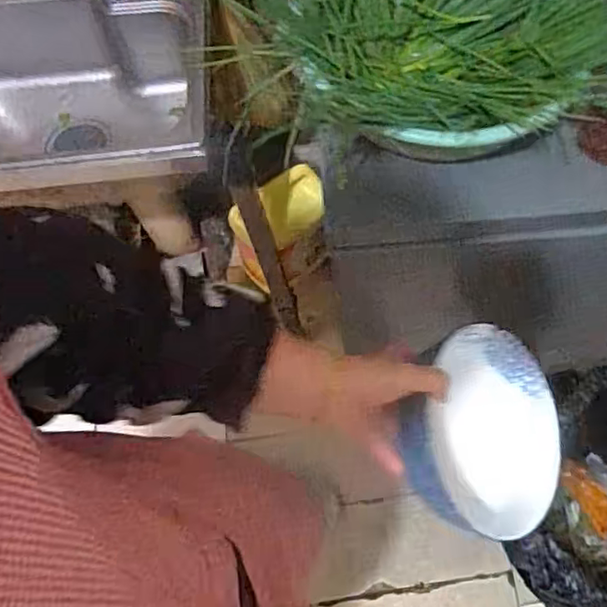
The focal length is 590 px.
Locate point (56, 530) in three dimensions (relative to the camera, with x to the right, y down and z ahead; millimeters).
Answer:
(-83, 76, 236)

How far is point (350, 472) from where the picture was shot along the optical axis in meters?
1.42

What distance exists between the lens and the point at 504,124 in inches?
23.57

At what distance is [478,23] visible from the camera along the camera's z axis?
28.38 inches

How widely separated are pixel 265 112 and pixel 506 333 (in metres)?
0.45

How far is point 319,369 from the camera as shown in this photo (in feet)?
1.69

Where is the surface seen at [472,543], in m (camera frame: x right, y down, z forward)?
(0.368, 0.502, 1.300)

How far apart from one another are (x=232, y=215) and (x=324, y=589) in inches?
32.04

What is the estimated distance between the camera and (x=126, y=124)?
1.09 metres

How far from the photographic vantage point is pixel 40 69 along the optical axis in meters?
1.03

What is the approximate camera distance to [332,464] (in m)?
1.40

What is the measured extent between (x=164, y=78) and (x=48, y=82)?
190 millimetres

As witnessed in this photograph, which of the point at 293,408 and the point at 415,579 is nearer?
the point at 293,408

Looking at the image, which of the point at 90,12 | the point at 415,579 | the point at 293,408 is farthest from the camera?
the point at 415,579

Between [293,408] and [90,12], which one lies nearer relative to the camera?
[293,408]

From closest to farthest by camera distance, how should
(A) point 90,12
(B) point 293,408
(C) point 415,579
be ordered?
1. (B) point 293,408
2. (A) point 90,12
3. (C) point 415,579

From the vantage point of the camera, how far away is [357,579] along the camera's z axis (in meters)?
1.33

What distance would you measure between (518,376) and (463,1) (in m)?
0.49

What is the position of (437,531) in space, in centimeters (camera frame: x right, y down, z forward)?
(30.3, 48.8, 134.6)

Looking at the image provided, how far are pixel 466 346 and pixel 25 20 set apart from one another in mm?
862

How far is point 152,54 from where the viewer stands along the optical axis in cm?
99.9

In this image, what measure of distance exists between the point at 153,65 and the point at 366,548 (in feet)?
3.49
